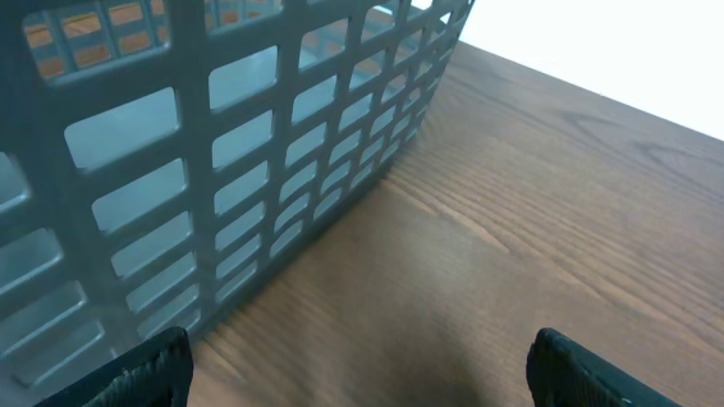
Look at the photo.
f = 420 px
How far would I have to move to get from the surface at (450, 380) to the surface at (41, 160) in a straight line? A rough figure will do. 9 inches
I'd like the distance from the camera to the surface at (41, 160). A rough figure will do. 3 inches
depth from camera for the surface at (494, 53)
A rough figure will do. 23 inches
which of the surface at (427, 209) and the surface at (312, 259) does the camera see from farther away The surface at (427, 209)
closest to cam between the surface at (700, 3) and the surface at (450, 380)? The surface at (450, 380)
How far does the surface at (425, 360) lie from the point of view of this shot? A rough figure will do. 10 inches
